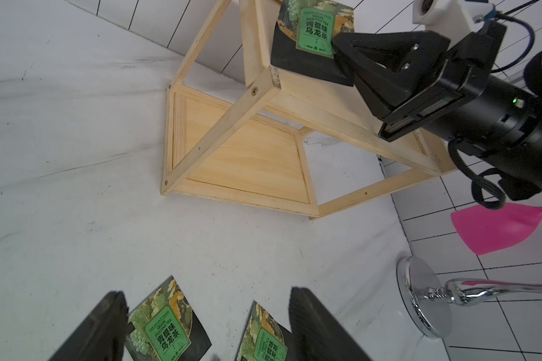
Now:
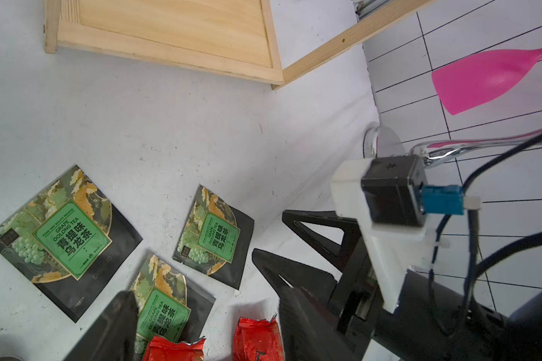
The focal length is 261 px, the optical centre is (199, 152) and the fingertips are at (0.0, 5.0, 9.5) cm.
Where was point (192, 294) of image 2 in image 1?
out of view
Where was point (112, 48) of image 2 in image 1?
[202, 193]
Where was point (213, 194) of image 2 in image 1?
[265, 310]
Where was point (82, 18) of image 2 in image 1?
[186, 174]
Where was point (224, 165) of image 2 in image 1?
[272, 285]
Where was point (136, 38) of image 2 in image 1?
[217, 186]
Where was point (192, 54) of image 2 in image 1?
[252, 195]
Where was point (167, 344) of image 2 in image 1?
out of view
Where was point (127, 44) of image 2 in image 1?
[211, 191]
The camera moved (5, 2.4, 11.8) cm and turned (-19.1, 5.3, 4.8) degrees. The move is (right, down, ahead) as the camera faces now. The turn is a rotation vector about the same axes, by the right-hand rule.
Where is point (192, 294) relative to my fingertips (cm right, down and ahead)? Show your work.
Same point in image 1: out of view, so can't triangulate
Estimated depth ≈ 26.3 cm
Right of the camera ≈ -0.8 cm
Down from the camera ≈ 13.4 cm
Offset = (right, down, depth) - fingertips = (-0.8, 13.4, 26.3) - (0.0, 5.0, 9.5) = (-0.8, 8.4, 16.8) cm
Would closing now pinch that exact spot? no
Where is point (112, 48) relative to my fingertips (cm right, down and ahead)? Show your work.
Same point in image 1: (202, 193)
Lens distortion: small
Without the rotation = (202, 193) rotated by (19.1, -5.3, -4.8) degrees = (177, 106)
Parallax in x = 177 - 112 = 65 px
Pixels from centre = 177 - 199 = -22 px
Depth = (focal length × move right - pixels from centre × move ahead) / parallax = (261 × 5 - (-22) × 11.8) / 65 = (1305 - (-259.6)) / 65 = 1564.6 / 65 = 24.1 cm
Right of the camera ≈ -8.1 cm
Down from the camera ≈ -9.0 cm
Offset = (right, down, depth) - fingertips = (-8.1, -9.0, 24.1) - (0.0, 5.0, 9.5) = (-8.1, -14.0, 14.6) cm
Would closing now pinch that exact spot? no
